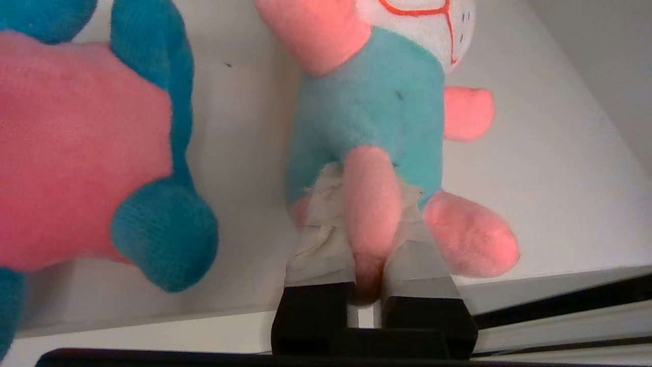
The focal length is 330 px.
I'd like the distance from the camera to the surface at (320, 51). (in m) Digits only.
0.141
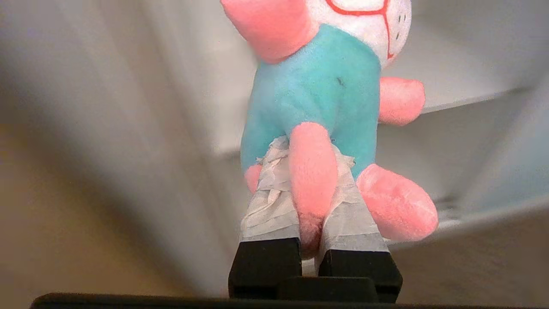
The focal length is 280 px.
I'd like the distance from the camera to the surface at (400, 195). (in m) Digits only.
0.152
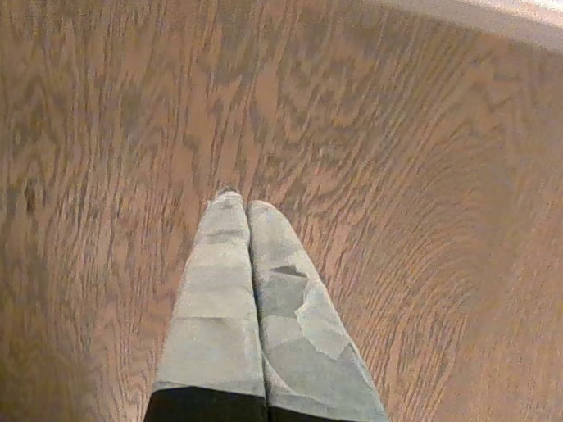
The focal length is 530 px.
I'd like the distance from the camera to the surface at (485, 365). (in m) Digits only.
0.642
